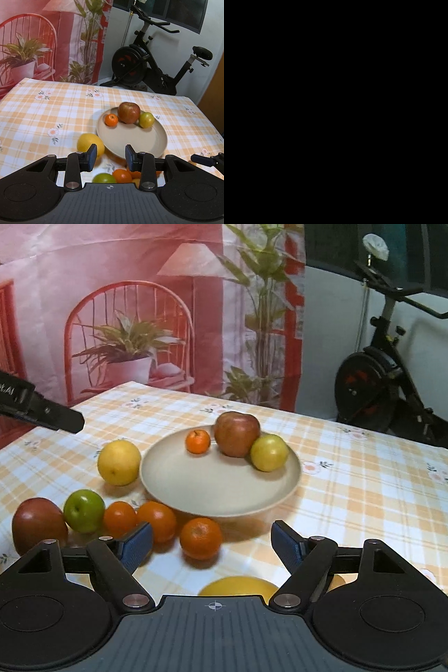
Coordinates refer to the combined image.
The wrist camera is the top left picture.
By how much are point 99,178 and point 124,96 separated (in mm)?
362

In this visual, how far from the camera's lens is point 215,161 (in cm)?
17.5

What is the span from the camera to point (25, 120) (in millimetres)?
307

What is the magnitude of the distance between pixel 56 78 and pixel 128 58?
91.7 cm

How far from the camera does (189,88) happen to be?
4.247 ft

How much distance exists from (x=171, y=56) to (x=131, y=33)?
0.623 metres

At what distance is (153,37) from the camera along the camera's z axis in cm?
134.4

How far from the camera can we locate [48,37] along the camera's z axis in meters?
0.521

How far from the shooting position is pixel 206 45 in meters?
0.960

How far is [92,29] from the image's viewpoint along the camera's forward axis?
77.2cm

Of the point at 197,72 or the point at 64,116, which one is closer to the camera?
the point at 64,116

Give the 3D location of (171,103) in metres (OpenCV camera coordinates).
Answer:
(0.273, -0.040, 0.546)

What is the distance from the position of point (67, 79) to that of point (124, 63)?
0.828 meters

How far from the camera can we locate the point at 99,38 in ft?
2.918

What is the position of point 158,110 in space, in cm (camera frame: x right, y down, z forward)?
(18.2, -0.6, 47.7)

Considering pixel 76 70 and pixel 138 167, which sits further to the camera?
pixel 76 70

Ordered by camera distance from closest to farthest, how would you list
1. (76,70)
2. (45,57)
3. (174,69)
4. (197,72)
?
(45,57) < (76,70) < (197,72) < (174,69)
